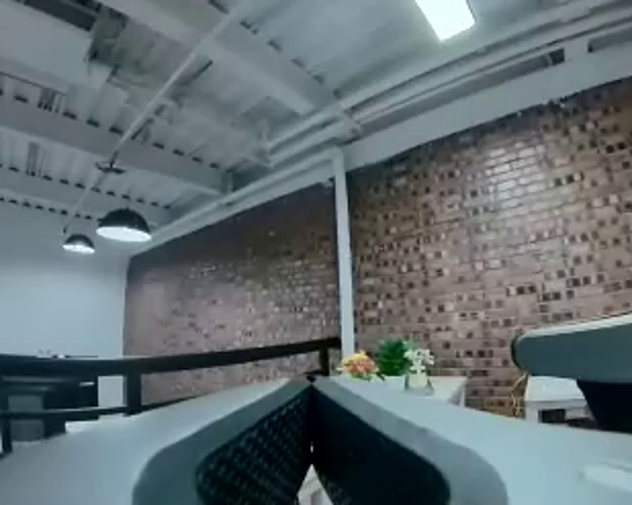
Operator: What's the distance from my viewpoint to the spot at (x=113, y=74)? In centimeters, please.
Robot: 167 centimeters
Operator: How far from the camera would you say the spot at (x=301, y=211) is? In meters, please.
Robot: 2.99 meters
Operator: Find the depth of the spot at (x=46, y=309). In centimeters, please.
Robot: 419 centimeters
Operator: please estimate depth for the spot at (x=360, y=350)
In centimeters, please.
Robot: 236 centimeters
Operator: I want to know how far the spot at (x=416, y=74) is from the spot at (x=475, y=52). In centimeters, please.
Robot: 43 centimeters
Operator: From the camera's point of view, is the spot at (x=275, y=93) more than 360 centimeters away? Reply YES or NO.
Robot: NO
